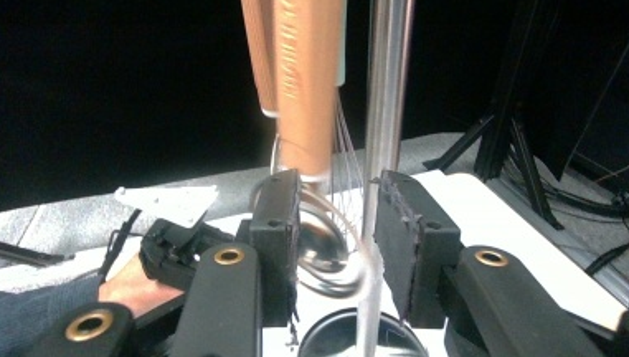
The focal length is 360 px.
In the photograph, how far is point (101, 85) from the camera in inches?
42.36

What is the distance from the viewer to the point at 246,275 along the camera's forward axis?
63 mm

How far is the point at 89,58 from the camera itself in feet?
3.366

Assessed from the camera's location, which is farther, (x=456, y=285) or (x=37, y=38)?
(x=37, y=38)

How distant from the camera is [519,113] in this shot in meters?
1.350

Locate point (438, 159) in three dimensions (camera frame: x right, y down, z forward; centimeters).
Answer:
(51.7, -7.9, 152.1)

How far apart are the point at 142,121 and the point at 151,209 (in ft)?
3.244

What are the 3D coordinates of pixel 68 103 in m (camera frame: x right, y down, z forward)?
(-0.760, -0.232, 1.081)

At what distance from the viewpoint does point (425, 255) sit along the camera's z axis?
0.244 ft

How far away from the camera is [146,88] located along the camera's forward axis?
3.672 feet

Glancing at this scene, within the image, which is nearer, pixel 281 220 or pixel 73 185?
pixel 281 220

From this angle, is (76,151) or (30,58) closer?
(30,58)

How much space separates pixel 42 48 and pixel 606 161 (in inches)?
75.28

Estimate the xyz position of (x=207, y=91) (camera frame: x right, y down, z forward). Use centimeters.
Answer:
(-35.6, -28.7, 118.3)

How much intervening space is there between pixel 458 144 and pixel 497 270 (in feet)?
4.960

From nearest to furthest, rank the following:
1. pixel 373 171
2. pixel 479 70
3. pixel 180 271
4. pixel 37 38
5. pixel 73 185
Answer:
pixel 373 171, pixel 180 271, pixel 37 38, pixel 73 185, pixel 479 70

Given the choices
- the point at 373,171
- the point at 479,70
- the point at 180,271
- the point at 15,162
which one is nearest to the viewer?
the point at 373,171

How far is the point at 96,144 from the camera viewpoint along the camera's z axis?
1184 millimetres

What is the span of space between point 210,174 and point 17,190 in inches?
25.74

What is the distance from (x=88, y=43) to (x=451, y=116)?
133.5 cm

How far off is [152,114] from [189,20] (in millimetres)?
331

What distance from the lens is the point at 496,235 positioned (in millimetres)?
481

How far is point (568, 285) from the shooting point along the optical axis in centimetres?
43.0
